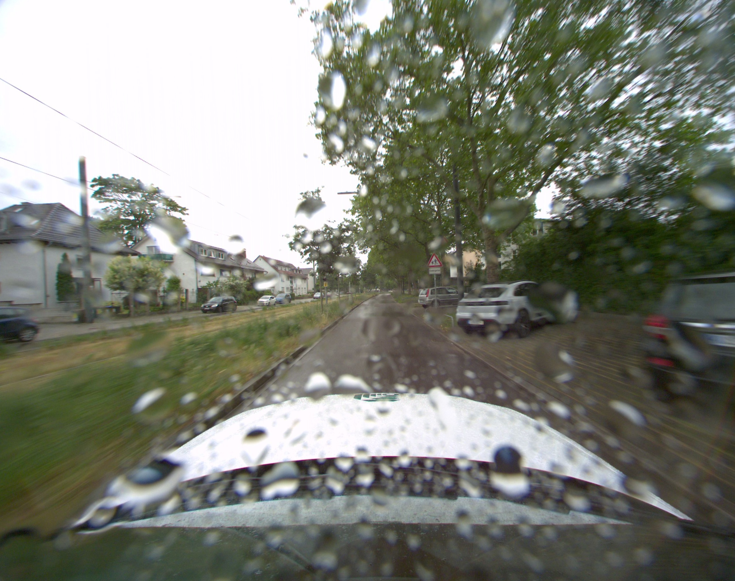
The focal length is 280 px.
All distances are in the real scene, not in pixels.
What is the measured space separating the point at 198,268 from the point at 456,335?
3948 centimetres

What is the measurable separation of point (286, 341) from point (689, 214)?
14887 millimetres

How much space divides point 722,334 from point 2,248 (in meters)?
39.3

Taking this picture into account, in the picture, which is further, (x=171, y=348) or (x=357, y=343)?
(x=357, y=343)

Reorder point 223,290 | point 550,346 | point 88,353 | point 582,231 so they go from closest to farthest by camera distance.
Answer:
1. point 550,346
2. point 88,353
3. point 582,231
4. point 223,290

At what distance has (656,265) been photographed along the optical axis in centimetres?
924

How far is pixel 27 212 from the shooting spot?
25.8m

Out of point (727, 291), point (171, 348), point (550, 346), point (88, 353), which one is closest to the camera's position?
point (727, 291)

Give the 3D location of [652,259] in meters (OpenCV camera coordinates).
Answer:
(9.35, -0.97, 9.18)

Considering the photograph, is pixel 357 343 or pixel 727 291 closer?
pixel 727 291

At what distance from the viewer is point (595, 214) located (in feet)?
37.2

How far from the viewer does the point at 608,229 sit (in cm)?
1081

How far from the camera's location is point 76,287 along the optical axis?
2456 centimetres

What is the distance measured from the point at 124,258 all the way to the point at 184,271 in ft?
40.6

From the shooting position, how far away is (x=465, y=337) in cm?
843

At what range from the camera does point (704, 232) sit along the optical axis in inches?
325

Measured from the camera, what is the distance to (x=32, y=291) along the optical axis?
73.6 feet

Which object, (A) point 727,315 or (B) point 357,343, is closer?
(A) point 727,315

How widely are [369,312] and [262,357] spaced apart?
13.3 m

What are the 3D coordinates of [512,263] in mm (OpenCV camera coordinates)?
(10859, -1909, 21332)

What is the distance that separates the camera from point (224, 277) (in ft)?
144

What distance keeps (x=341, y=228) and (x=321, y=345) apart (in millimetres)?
8265

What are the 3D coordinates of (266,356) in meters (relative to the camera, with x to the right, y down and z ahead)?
(-2.23, 1.39, 5.77)
